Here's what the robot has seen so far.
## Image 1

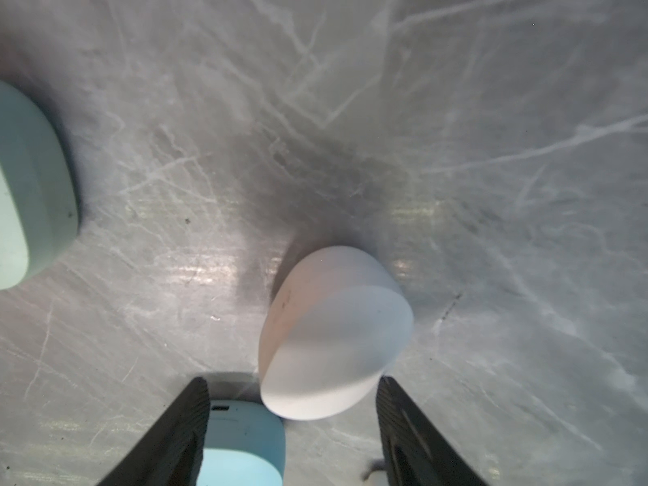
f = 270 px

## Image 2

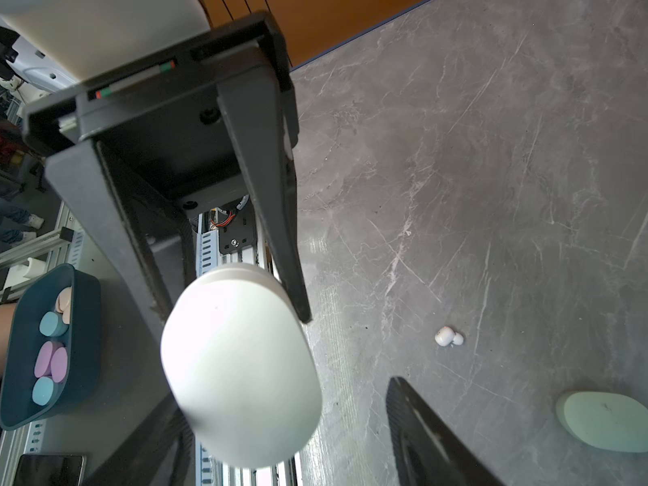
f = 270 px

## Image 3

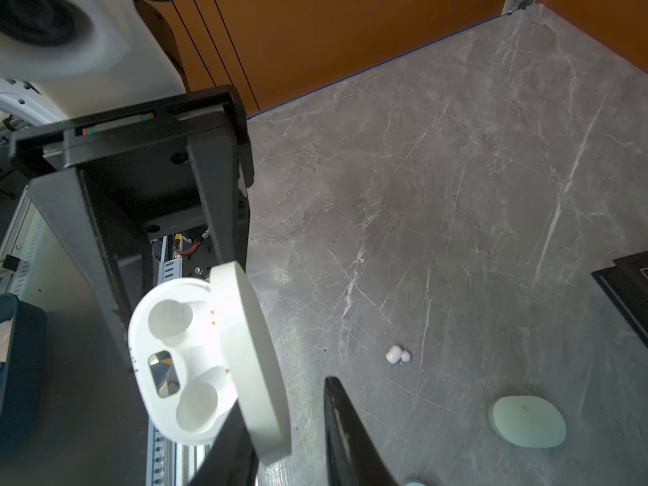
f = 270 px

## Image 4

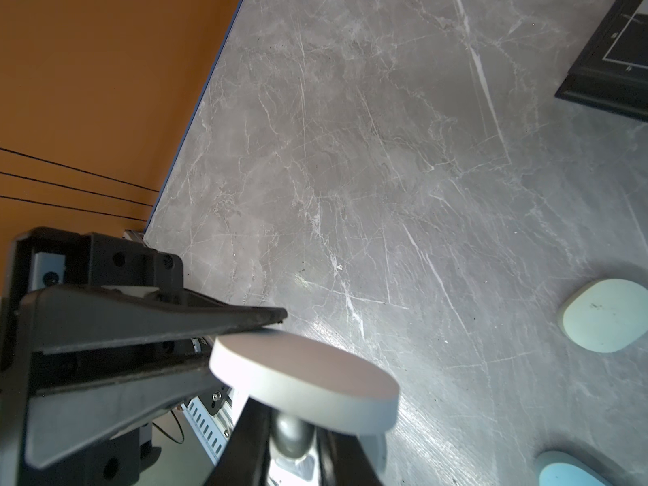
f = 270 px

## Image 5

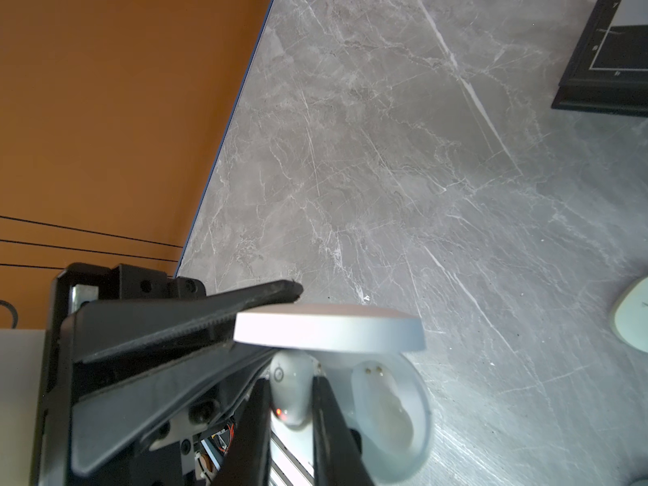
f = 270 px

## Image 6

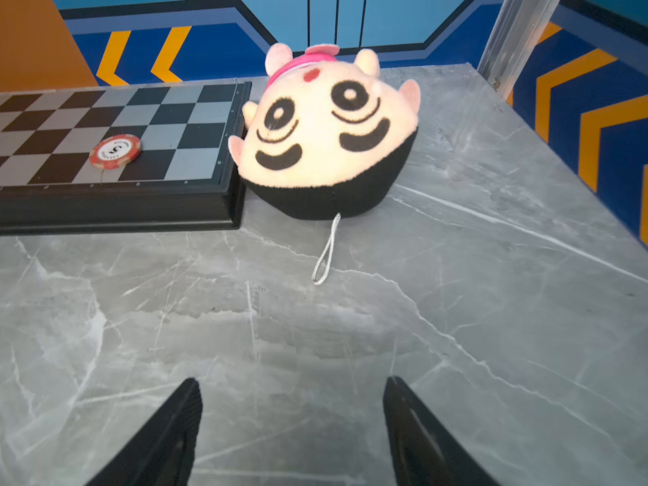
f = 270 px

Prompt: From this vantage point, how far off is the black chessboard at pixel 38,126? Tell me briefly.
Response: About 22.3 cm from the camera.

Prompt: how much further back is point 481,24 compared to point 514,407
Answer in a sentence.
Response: Depth difference is 23.5 cm.

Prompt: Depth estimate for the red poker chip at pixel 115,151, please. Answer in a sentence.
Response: It's roughly 20.0 cm from the lens.

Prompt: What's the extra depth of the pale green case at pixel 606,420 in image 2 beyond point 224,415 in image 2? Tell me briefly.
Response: 18.5 cm.

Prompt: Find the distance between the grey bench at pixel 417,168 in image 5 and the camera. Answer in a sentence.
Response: I'd estimate 35.4 cm.

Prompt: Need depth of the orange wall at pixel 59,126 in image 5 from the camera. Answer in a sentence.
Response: The camera is 37.6 cm from the orange wall at pixel 59,126 in image 5.

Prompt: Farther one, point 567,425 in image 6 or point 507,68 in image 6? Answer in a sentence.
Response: The more distant is point 507,68 in image 6.

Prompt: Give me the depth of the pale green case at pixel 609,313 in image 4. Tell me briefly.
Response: 24.0 cm or so.

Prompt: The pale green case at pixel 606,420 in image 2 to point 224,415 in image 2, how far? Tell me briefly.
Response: Best guess: 33.6 cm.

